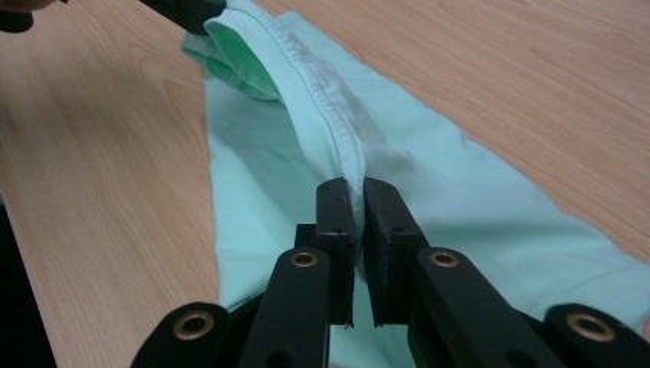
Looking through the camera, the point at column 350, row 166 is about 12cm away.
Relative to the camera, the point at column 410, row 166 sits at a depth of 20cm.
Along the camera's viewing axis, the point at column 400, row 345 is 14cm out.
In the comparison between the point at column 515, row 232 and the point at column 618, row 109, the closer to the camera is the point at column 515, row 232.
In this image, the depth of the point at column 51, row 243 is roughly 19cm.
In camera coordinates, the point at column 108, row 200 has a depth of 21cm.
A straight line from the point at column 108, row 200 to the point at column 618, row 109 would be 34cm long.
